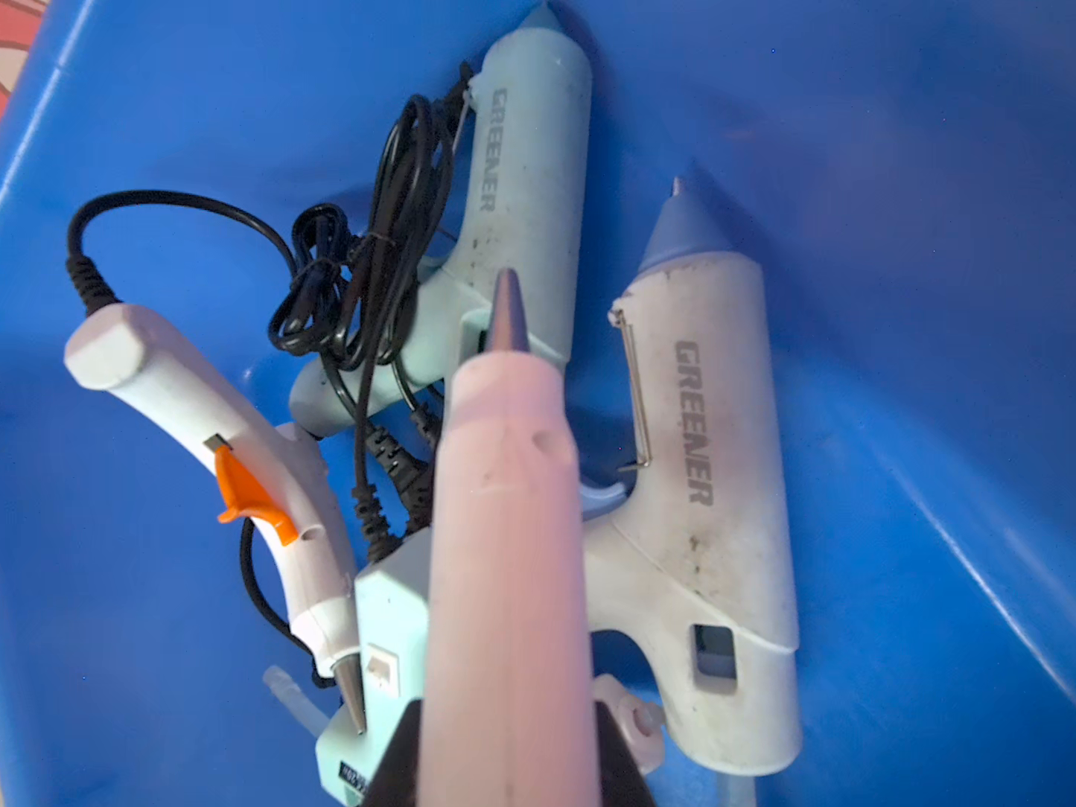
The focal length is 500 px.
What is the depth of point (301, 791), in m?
0.226
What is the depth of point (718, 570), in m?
0.144
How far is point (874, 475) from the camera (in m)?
0.159
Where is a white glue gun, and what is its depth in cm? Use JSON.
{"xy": [132, 358], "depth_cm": 15.9}
